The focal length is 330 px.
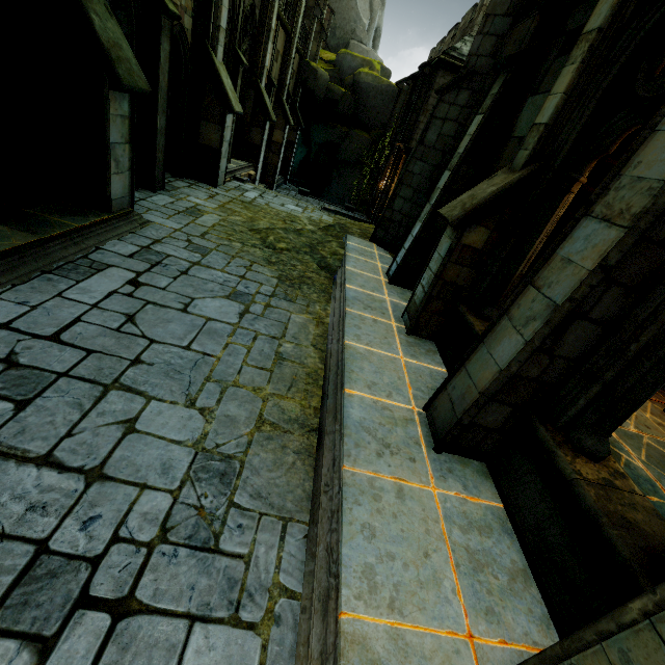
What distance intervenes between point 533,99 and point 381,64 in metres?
33.1

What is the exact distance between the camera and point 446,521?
9.80 ft

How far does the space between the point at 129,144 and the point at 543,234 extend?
7339 millimetres

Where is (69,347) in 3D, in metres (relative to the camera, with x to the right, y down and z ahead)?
(-2.91, 0.17, 3.68)

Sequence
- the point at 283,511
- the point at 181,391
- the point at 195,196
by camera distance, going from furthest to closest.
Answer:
1. the point at 195,196
2. the point at 181,391
3. the point at 283,511

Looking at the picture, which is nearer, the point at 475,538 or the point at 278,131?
the point at 475,538

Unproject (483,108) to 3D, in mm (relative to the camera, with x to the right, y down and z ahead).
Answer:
(2918, -4322, 6418)

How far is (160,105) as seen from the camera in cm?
815

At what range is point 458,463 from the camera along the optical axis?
3.63 meters

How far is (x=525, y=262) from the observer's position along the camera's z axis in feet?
15.6

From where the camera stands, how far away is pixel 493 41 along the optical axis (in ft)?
24.8

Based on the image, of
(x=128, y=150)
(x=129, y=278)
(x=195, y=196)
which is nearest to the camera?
(x=129, y=278)

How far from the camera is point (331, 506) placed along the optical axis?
2.92m

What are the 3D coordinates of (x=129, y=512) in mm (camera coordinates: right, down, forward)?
(-1545, 1371, 2529)

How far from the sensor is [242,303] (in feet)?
18.4

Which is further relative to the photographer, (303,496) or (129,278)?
(129,278)

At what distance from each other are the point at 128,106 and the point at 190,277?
3346 millimetres

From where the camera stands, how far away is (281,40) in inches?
704

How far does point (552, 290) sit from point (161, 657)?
3897mm

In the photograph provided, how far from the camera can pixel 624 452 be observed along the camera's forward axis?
3807 millimetres

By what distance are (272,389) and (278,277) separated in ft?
11.1

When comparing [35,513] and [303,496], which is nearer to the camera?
[35,513]

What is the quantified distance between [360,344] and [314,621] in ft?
11.2
